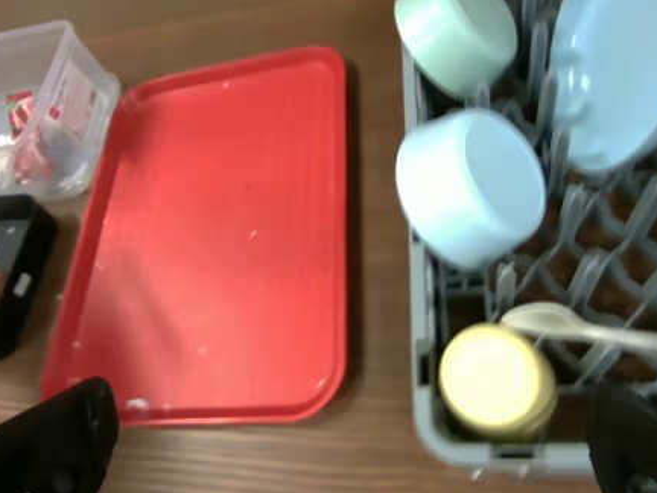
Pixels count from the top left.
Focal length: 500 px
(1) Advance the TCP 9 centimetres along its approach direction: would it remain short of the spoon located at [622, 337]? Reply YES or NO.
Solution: YES.
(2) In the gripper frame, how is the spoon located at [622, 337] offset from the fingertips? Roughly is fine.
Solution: Move 18 centimetres to the right, 14 centimetres down and 20 centimetres forward.
